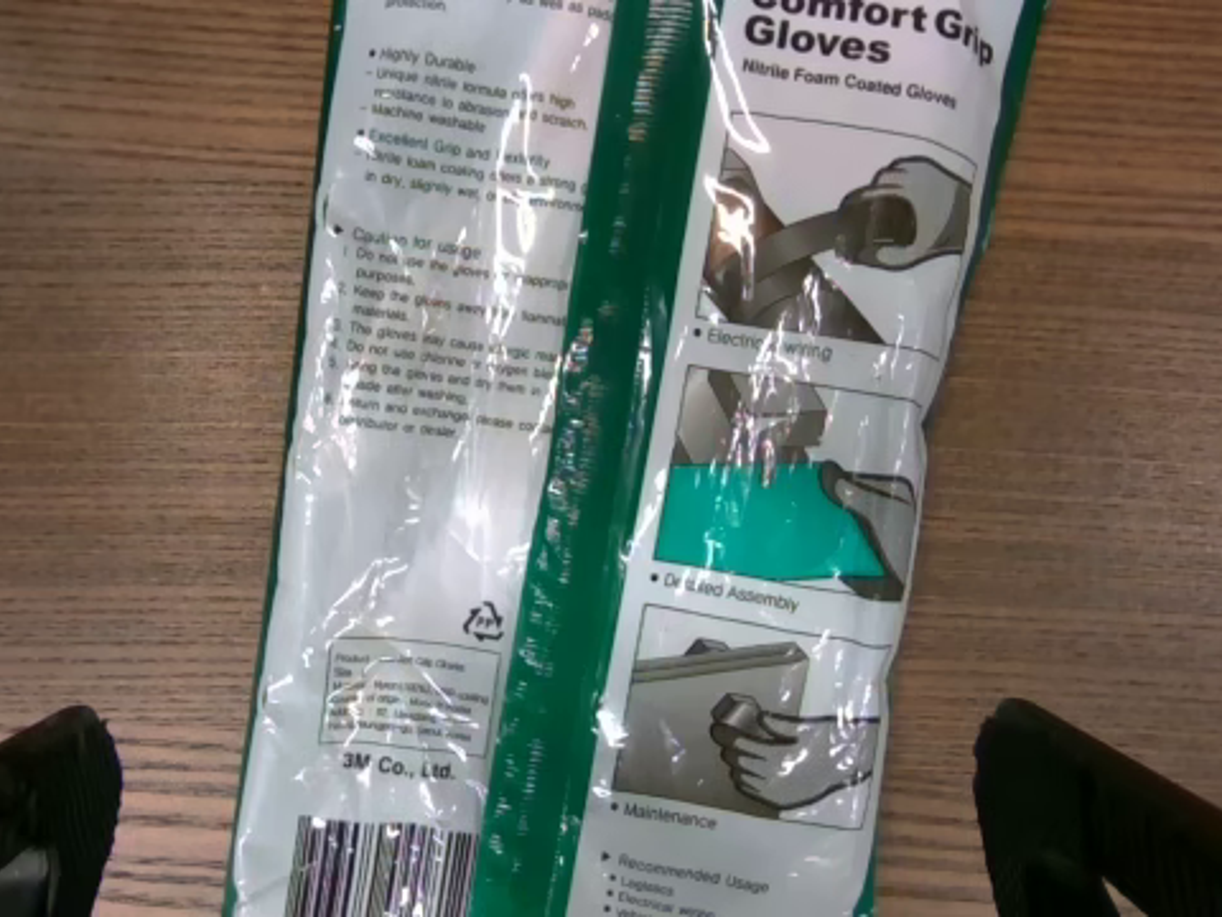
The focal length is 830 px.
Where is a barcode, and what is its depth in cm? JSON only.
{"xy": [380, 864], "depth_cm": 16.6}
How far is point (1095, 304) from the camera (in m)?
0.17
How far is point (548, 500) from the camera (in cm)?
16.2
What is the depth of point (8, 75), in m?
0.17
